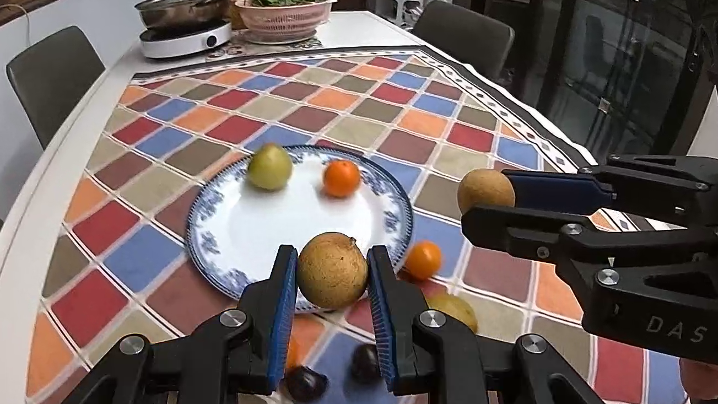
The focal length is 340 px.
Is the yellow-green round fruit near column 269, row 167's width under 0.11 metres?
yes
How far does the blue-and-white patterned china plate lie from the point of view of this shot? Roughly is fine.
about 0.32 metres
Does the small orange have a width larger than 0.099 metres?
no
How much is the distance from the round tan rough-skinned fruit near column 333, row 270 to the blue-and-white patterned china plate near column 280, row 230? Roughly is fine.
about 0.22 metres
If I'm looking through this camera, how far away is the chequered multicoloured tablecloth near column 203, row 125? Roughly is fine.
about 0.49 metres
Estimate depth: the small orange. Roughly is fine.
about 0.34 metres
